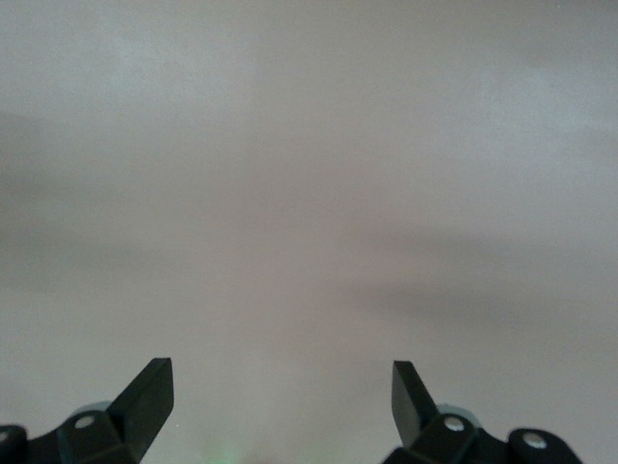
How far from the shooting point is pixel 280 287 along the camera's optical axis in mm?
566

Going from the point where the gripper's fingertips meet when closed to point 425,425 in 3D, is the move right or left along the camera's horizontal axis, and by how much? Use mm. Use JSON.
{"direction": "right", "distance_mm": 45}

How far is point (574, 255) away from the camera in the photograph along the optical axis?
551 mm

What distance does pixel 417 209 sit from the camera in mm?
535

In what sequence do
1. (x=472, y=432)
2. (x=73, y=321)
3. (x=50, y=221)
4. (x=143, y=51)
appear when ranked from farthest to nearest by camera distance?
(x=73, y=321) > (x=50, y=221) > (x=143, y=51) > (x=472, y=432)

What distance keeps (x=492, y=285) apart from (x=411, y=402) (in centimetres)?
50.8

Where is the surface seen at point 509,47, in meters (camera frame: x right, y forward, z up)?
(0.257, 0.480, 0.241)

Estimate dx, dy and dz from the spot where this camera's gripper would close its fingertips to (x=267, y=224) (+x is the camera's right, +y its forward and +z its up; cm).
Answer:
(-5.2, 37.7, 7.2)

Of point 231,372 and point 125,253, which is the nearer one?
point 125,253

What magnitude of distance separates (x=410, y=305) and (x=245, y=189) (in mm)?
303

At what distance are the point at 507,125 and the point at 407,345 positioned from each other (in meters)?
0.355

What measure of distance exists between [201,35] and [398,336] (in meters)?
0.513

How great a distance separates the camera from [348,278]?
0.562m

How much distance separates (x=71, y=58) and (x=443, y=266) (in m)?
0.586

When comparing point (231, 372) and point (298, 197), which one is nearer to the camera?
point (298, 197)

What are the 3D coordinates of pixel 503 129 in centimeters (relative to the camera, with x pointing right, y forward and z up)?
(26.2, 50.6, 14.2)

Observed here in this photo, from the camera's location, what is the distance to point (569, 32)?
476 millimetres

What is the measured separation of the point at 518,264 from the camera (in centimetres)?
55.5

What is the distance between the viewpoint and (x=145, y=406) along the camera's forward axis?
0.124m

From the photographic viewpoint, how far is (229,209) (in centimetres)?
53.5

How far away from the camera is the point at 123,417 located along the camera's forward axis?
0.370ft

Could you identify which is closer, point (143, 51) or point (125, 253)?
point (143, 51)

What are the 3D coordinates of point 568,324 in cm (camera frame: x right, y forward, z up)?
(40.2, 57.9, -14.2)

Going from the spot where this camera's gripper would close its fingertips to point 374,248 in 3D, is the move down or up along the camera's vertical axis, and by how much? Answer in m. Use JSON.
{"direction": "up", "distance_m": 0.037}

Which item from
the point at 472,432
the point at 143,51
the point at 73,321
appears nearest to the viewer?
the point at 472,432

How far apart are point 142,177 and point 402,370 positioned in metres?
0.490

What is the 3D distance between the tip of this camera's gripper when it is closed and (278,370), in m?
0.469
